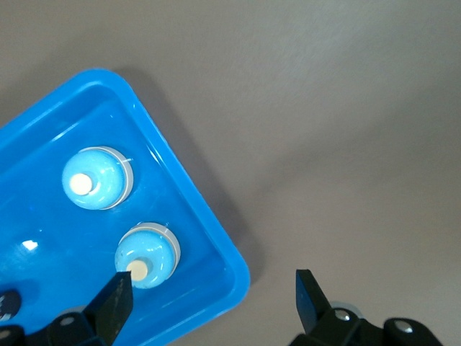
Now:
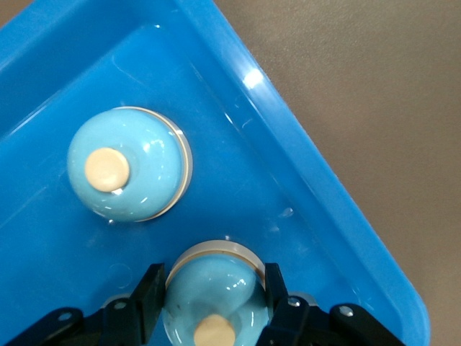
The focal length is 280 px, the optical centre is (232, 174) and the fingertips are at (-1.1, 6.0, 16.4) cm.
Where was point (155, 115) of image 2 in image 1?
[111, 153]
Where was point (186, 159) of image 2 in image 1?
[127, 177]
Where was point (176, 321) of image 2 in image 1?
[119, 261]
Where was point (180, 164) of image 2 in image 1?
[123, 180]
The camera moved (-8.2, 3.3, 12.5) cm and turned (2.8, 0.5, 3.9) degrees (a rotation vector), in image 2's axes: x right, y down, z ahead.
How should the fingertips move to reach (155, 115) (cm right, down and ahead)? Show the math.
In image 1: (111, 153)
Lens distortion: small
Corrected for the turn = (111, 153) rotated by (-2.8, -0.5, -3.9) degrees = (108, 175)
Parallax in y = 175 − 115 = 60 px
Pixels from centre = 175 − 174 = 1 px
Depth = (focal length × move down − pixels from centre × move ahead) / parallax = (280 × 3.3 − 1 × 12.5) / 60 = (924 − 12.5) / 60 = 911.5 / 60 = 15.2 cm
Right of the camera = (x − centre x) × depth / focal length = (155 − 232) × 15.2 / 280 = -4.2 cm
Down from the camera = (y − centre y) × depth / focal length = (115 − 174) × 15.2 / 280 = -3.2 cm
From the fingertips = (right, down, depth) − fingertips = (-4.2, -3.2, 15.2) − (-1.1, 6.0, 16.4) = (-3.1, -9.2, -1.2) cm
Is that point where the fingertips would close? no
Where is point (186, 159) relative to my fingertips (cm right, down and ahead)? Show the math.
In image 1: (127, 177)
Lens distortion: small
Corrected for the turn = (127, 177) rotated by (-2.8, -0.5, -3.9) degrees = (125, 198)
Parallax in x = 125 − 186 = -61 px
Pixels from centre = 125 − 232 = -107 px
Depth = (focal length × move right − pixels from centre × move ahead) / parallax = (280 × (-8.2) − (-107) × 12.5) / (-61) = (-2296 − (-1337.5)) / (-61) = -958.5 / (-61) = 15.7 cm
Right of the camera = (x − centre x) × depth / focal length = (186 − 232) × 15.7 / 280 = -2.6 cm
Down from the camera = (y − centre y) × depth / focal length = (159 − 174) × 15.7 / 280 = -0.8 cm
From the fingertips = (right, down, depth) − fingertips = (-2.6, -0.8, 15.7) − (-1.1, 6.0, 16.4) = (-1.5, -6.8, -0.7) cm
Is that point where the fingertips would close? no
